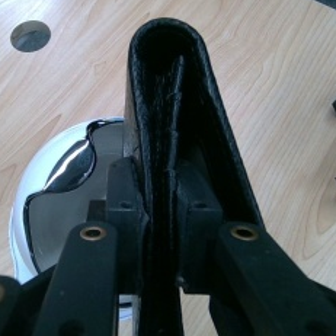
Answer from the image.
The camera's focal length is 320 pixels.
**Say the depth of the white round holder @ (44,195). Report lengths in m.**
0.181 metres.

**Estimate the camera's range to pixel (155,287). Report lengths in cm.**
8.7 centimetres.

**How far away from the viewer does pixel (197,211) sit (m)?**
0.078 metres.

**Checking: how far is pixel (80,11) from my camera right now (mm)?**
380 millimetres.

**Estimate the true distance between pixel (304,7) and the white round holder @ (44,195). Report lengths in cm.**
39.7 centimetres.

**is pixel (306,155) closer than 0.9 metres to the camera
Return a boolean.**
True

